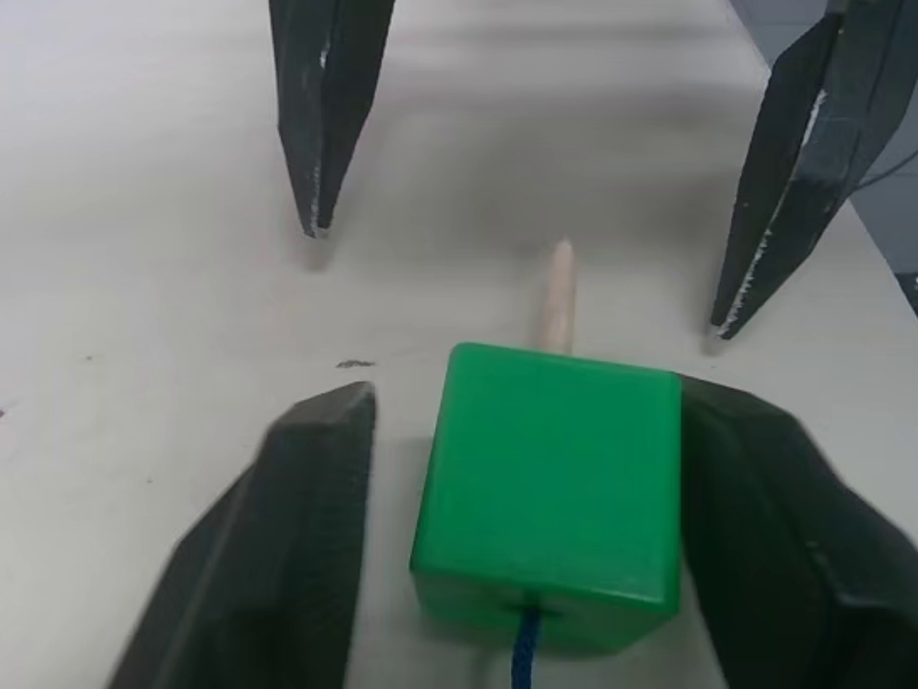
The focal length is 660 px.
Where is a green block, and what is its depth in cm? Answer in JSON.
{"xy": [550, 511], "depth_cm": 7.3}
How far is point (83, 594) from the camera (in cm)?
9.2
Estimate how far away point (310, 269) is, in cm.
12.4
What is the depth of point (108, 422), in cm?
10.7
